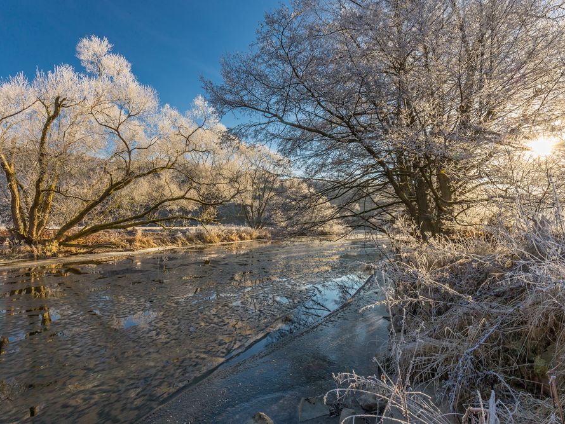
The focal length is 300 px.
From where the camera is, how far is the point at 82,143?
1188 cm

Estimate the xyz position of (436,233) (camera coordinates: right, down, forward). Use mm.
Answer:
(2621, 370, 5197)

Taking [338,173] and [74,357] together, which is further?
[338,173]

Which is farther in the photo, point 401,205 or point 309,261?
point 309,261

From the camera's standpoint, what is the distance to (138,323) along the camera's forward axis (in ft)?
14.8

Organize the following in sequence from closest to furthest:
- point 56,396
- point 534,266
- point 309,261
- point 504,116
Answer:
point 534,266, point 56,396, point 504,116, point 309,261

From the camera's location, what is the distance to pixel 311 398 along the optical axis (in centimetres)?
266

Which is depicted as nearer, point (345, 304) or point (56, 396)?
point (56, 396)

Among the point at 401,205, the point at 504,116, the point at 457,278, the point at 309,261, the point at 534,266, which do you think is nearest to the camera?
the point at 534,266

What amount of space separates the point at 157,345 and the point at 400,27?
5533 mm

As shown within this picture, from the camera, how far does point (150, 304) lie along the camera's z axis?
5.46m

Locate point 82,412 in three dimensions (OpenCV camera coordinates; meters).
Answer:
(-1.68, 1.68, 2.49)

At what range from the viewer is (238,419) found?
244 centimetres

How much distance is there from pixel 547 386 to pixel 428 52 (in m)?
4.24

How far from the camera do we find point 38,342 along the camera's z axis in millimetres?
3785

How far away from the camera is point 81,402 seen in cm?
262

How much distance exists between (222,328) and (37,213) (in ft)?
36.4

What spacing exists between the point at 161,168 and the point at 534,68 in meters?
11.5

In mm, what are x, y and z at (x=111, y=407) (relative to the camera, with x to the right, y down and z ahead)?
(-1477, 1685, 2566)

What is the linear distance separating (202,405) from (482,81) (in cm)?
495

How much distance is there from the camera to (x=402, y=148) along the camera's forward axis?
4.19 metres

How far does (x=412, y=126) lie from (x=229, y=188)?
23.5 metres

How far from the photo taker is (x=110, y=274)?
8.25 m
